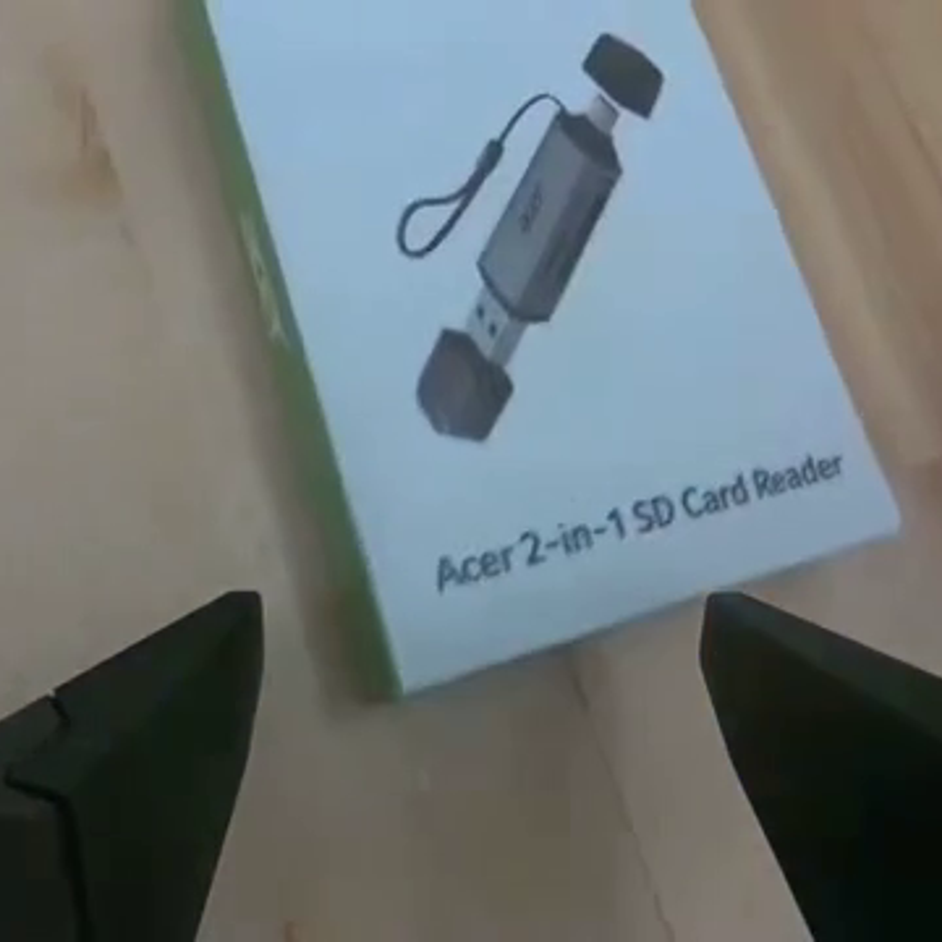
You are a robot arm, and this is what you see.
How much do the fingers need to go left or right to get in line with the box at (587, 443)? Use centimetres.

right 1.4

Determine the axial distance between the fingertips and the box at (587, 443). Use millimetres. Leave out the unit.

13

